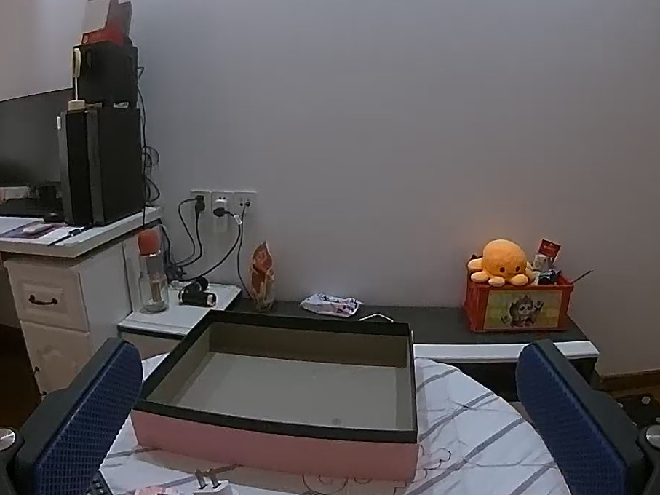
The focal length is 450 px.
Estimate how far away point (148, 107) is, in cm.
152.6
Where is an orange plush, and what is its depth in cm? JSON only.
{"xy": [502, 264], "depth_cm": 127.8}
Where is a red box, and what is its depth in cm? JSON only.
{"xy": [506, 307], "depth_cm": 128.6}
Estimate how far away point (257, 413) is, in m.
0.467
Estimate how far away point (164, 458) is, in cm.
38.0
